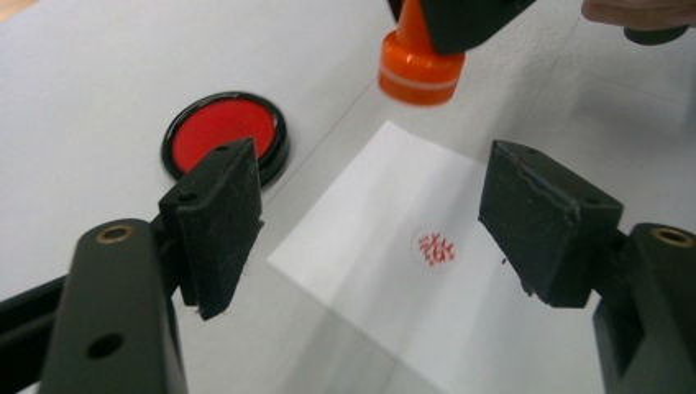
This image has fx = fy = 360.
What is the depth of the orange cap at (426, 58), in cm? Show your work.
Physical size ≈ 2.6 cm
Opposite edges: (385, 38), (458, 74)
Apparent size = √((458 − 385)² + (74 − 38)²) = 81 px
Depth = focal length × physical size ÷ apparent size = 360 × 2.6 ÷ 81 = 11.6 cm
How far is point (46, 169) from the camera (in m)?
0.20
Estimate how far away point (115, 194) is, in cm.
19.2
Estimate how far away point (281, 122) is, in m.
0.20
